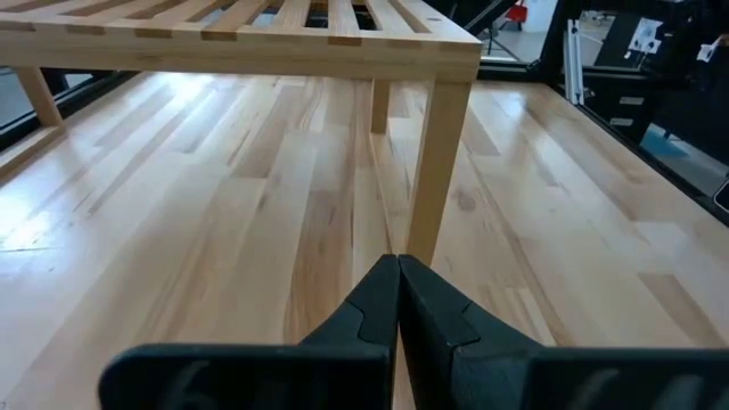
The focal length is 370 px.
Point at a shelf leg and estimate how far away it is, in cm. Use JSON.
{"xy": [439, 171], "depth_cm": 20.8}
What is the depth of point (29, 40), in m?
0.152
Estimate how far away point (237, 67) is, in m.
0.166
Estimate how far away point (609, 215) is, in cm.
35.9
